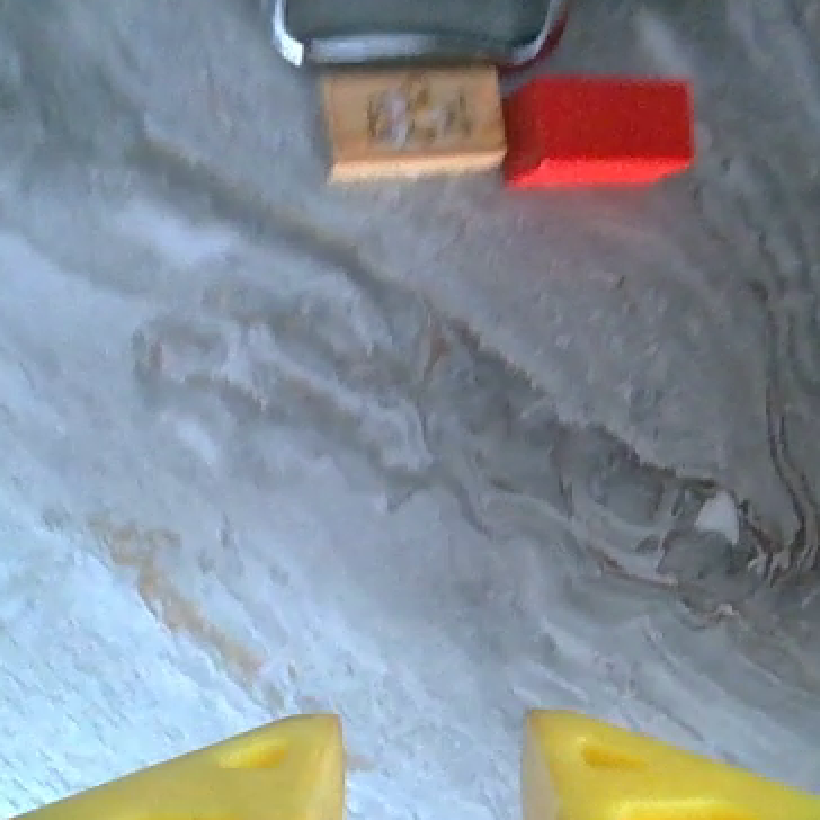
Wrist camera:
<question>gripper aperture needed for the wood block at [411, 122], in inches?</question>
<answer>1.3</answer>
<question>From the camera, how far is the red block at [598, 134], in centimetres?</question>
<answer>28.9</answer>
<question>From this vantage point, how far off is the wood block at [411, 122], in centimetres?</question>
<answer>28.4</answer>
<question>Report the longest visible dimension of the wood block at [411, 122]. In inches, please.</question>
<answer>2.4</answer>
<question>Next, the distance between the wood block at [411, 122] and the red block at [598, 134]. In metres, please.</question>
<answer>0.061</answer>
